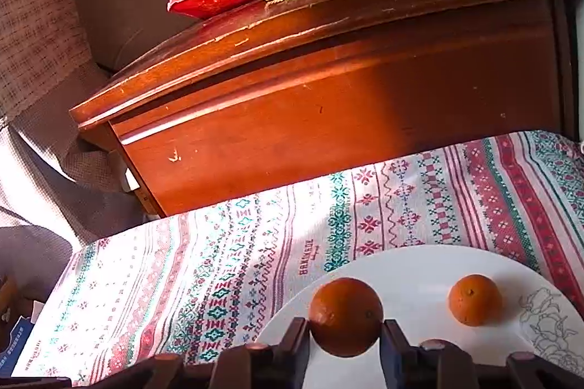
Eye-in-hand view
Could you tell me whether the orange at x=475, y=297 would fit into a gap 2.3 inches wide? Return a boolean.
True

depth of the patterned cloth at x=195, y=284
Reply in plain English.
Measured from the camera, the patterned cloth at x=195, y=284 is 13.5 inches away.

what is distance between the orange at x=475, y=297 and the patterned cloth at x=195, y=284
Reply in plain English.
The distance separating the orange at x=475, y=297 and the patterned cloth at x=195, y=284 is roughly 9.3 inches.

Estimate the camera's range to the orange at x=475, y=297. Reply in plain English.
The distance between the camera and the orange at x=475, y=297 comes out to 8.5 inches.

